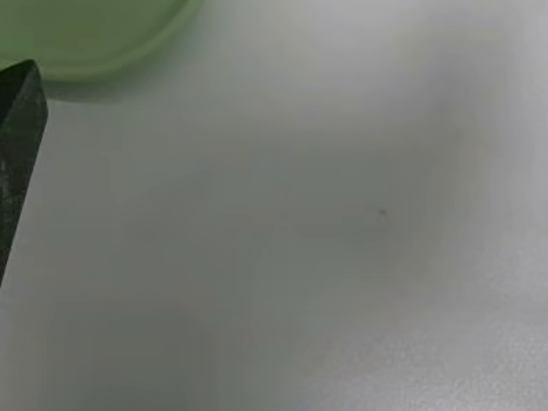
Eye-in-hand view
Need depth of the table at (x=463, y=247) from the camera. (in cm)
21.6 centimeters
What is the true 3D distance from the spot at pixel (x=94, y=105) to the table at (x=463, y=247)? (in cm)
9.6 centimeters
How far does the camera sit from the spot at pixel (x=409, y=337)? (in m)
0.216 meters
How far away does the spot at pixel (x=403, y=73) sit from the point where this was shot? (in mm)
218 millimeters
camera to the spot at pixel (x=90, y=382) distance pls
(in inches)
8.6 inches
